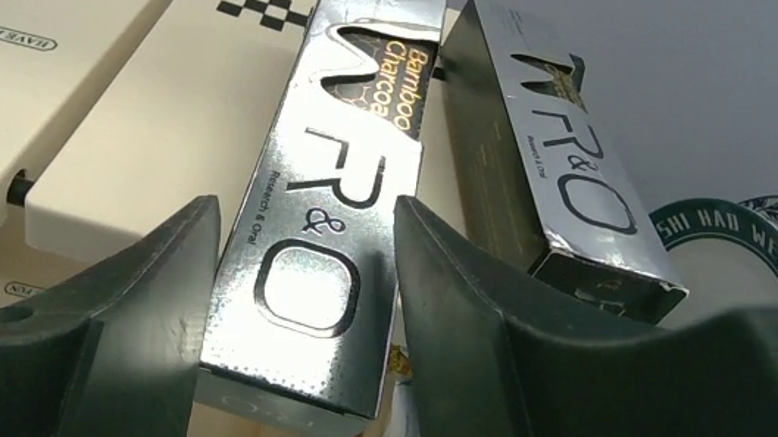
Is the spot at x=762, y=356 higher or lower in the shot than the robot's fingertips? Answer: lower
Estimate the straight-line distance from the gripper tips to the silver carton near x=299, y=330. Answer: 1.2 inches
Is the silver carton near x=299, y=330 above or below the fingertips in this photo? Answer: below
